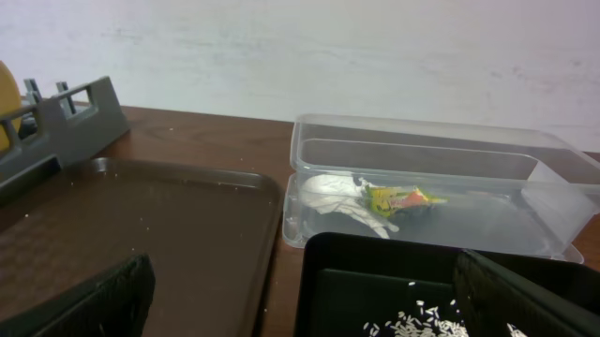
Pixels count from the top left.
Q: Camera view: the brown tray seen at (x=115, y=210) left or right of the gripper?
A: Left
Q: Does the TCP fall short of the brown tray after 30 cm along its heading? Answer yes or no.
A: No
